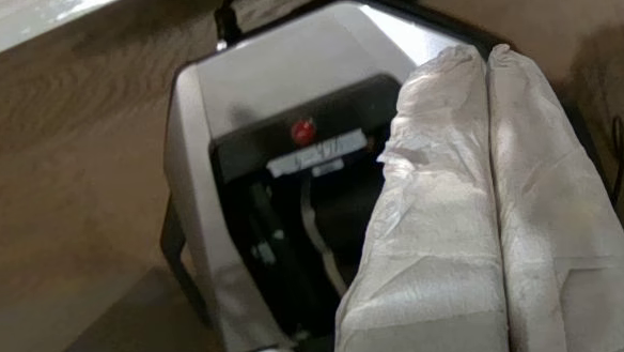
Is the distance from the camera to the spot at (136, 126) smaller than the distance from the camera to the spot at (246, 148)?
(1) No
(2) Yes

1

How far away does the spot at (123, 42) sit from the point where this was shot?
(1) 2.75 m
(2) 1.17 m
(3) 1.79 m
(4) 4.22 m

2

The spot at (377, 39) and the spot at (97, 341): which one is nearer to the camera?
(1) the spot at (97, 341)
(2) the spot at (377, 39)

2

